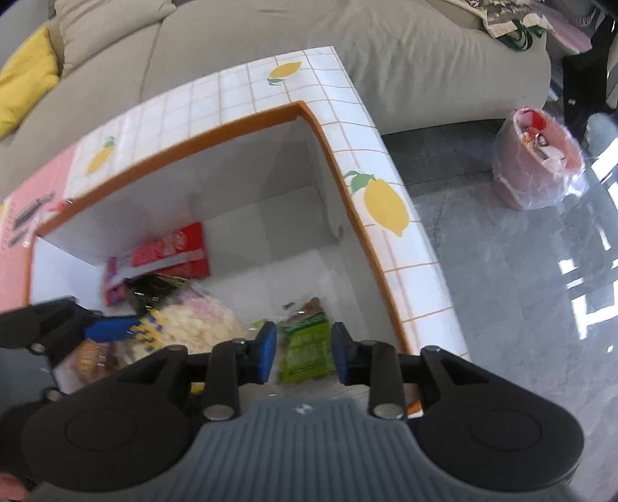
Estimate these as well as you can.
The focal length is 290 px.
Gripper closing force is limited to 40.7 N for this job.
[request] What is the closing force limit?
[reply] 40.7 N
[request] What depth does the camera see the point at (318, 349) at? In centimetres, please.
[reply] ~20.5 centimeters
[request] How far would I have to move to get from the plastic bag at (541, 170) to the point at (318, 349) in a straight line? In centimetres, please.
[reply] ~60.7 centimeters
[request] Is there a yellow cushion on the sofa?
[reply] Yes, at the left.
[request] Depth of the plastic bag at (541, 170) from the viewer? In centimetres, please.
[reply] ~44.8 centimeters
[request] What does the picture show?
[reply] A black gripper with blue-tipped fingers reaches into an open box of packaged items on a lemon-patterned tablecloth, with a sofa and a small bin nearby.
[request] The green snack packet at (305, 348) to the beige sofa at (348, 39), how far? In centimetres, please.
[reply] ~51.2 centimeters
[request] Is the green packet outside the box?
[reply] No, the green packet is inside the box.
